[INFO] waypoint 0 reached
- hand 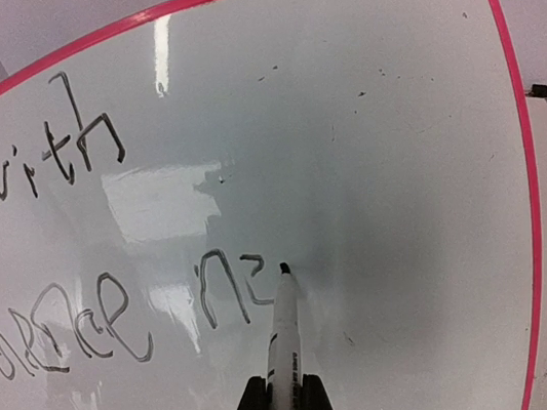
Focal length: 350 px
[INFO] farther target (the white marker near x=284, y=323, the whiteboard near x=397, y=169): whiteboard
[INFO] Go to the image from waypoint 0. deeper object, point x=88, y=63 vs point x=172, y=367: point x=172, y=367
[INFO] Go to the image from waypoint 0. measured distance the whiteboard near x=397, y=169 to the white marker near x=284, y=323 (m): 0.073
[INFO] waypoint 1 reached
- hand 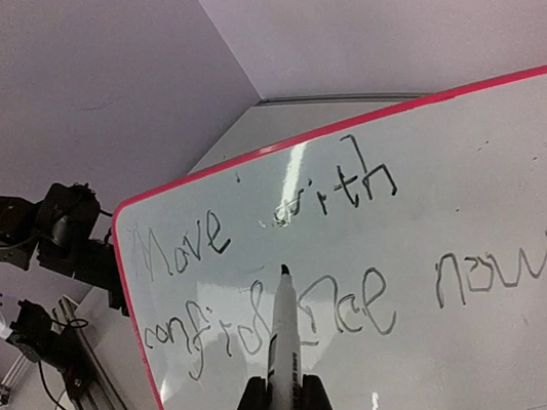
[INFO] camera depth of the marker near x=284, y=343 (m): 0.102
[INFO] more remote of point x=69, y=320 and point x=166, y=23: point x=166, y=23
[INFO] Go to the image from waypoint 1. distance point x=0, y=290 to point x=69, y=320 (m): 0.178
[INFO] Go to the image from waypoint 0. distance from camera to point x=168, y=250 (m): 0.139
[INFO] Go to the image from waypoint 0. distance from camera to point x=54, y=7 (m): 0.548
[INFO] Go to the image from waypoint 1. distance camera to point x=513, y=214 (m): 0.185
